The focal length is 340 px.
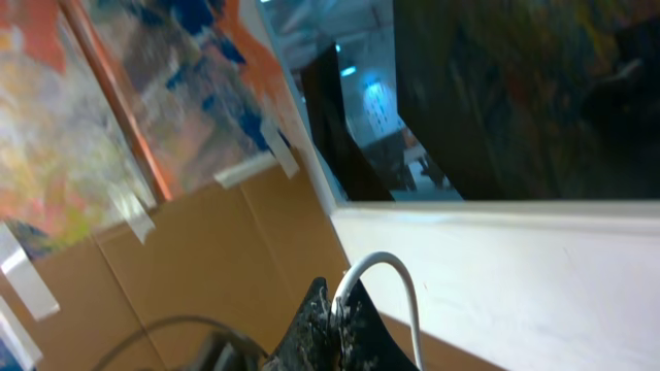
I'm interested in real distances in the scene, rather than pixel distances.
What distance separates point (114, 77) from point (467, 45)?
136.3 centimetres

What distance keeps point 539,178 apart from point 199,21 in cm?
156.8

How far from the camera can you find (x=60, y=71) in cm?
79.7

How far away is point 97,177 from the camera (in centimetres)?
81.7

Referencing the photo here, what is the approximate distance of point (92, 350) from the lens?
0.788m

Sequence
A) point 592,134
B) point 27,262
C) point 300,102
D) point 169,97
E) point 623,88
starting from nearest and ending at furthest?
point 27,262 → point 169,97 → point 300,102 → point 623,88 → point 592,134

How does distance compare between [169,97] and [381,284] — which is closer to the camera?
[169,97]

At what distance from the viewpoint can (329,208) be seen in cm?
111.3

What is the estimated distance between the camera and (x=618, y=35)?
156.5 centimetres

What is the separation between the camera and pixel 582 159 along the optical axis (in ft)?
5.097

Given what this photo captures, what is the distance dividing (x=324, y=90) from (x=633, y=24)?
159.5 centimetres

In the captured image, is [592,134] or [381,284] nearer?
[381,284]

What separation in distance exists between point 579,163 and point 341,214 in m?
1.281

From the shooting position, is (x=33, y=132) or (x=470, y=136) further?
(x=470, y=136)

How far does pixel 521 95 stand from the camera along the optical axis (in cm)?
159.1

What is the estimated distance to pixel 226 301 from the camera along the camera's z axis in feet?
3.089

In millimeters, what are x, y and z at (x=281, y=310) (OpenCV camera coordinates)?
(-140, 388, 1019)

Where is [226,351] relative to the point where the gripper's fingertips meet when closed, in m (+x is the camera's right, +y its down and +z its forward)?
(-0.113, 0.155, 0.280)

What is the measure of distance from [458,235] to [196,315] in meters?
0.706

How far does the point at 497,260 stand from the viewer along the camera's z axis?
2.053ft

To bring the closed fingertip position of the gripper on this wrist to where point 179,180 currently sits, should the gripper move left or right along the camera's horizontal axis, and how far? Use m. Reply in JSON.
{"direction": "left", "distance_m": 0.400}

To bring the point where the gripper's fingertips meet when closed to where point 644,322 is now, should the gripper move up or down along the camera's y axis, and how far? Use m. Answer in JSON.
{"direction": "down", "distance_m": 0.156}

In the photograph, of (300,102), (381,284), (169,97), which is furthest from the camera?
(300,102)

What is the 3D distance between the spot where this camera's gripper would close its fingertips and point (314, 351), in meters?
0.036

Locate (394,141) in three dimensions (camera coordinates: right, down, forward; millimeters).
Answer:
(185, -115, 920)

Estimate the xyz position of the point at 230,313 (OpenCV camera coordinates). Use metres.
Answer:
(-0.274, 0.370, 0.946)

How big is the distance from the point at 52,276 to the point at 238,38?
2.592 feet
